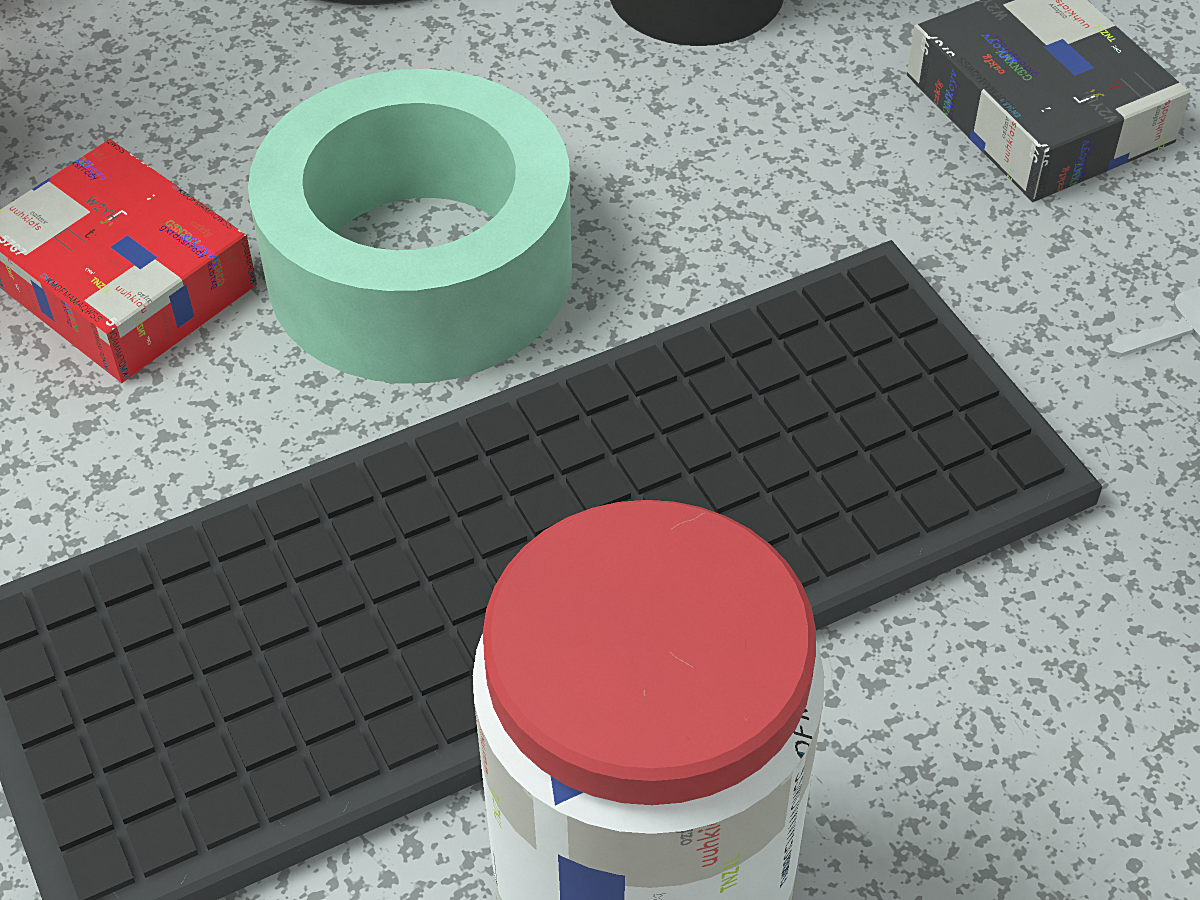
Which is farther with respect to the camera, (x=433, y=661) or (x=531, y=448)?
(x=531, y=448)

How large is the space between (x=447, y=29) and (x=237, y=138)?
105 mm

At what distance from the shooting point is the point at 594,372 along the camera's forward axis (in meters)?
0.663

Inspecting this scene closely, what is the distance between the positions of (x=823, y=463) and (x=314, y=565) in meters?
0.171

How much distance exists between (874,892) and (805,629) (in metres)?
0.154

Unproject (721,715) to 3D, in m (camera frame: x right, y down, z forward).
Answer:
(0.027, 0.059, 0.424)

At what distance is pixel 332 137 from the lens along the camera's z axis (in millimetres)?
699

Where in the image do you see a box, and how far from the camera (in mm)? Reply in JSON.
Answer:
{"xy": [1046, 89], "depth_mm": 738}

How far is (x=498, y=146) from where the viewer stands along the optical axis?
701 mm

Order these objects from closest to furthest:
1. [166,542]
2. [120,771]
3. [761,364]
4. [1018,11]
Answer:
1. [120,771]
2. [166,542]
3. [761,364]
4. [1018,11]

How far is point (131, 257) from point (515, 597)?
0.987 ft

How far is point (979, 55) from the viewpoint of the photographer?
751mm

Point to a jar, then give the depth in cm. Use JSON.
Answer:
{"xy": [647, 710], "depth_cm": 42.5}

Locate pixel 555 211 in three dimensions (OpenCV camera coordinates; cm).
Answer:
(-1.6, -8.3, 66.9)

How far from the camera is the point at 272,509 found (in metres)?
0.627

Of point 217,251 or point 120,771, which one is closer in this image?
point 120,771

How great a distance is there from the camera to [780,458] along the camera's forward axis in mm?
639

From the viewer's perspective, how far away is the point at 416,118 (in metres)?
0.711

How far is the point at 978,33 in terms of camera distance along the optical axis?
759 mm
